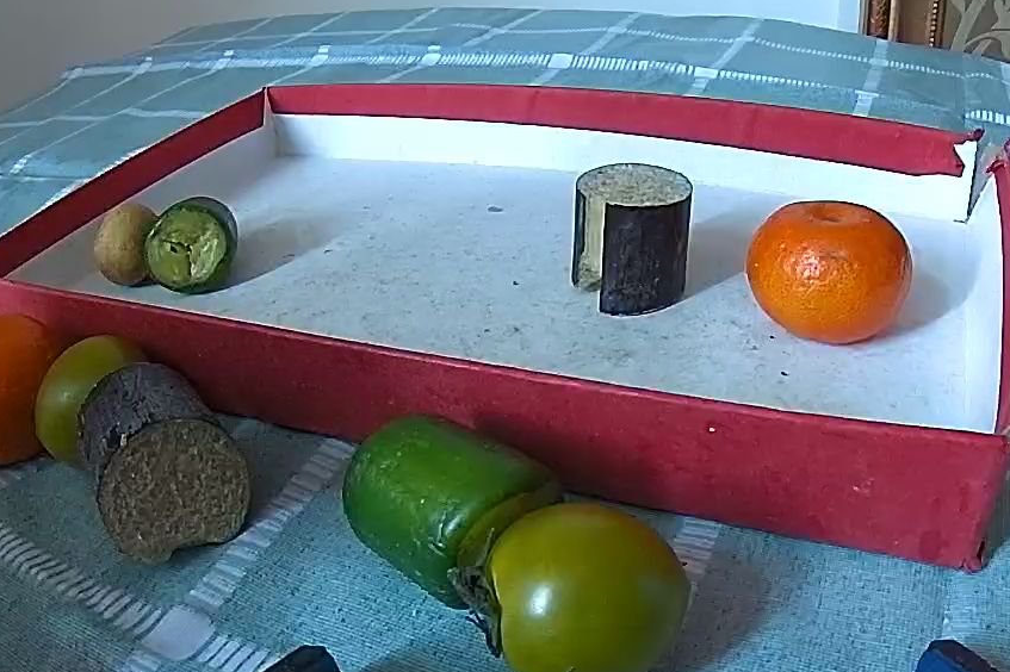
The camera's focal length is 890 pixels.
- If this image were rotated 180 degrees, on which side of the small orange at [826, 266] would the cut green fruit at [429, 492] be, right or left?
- Right
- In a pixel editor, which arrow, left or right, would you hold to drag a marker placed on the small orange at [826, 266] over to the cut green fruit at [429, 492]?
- Left
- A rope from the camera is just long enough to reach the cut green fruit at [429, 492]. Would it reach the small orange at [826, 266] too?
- No
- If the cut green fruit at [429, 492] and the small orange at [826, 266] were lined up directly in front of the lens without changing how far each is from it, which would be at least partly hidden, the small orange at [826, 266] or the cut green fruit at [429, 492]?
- The small orange
